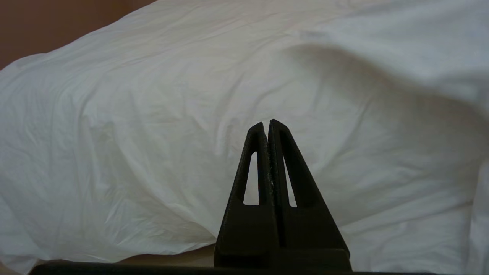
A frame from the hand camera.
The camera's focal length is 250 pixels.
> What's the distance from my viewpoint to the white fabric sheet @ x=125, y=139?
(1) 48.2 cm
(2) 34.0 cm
(1)
